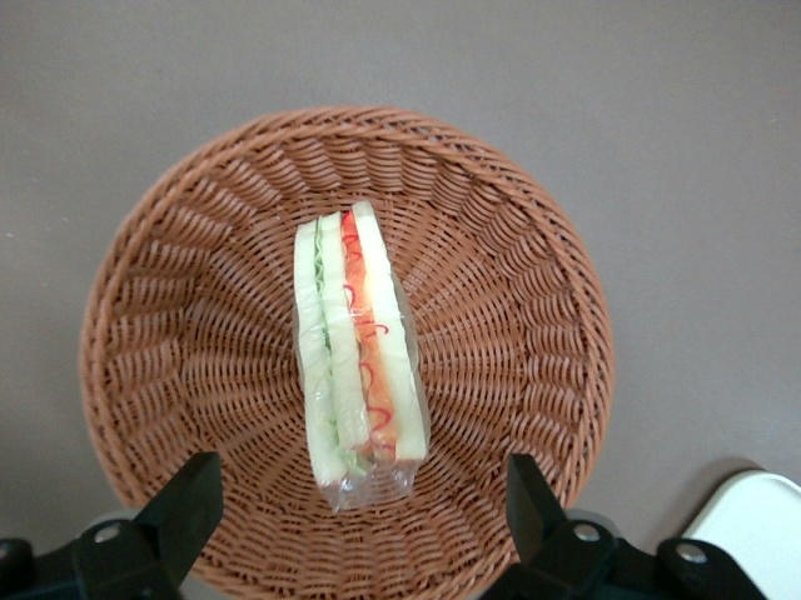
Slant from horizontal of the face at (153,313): 57 deg
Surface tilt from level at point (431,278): 6 deg
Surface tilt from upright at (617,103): 90 deg
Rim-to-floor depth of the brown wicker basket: 46 mm
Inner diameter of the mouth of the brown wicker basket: 267 mm
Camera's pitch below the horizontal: 84 deg
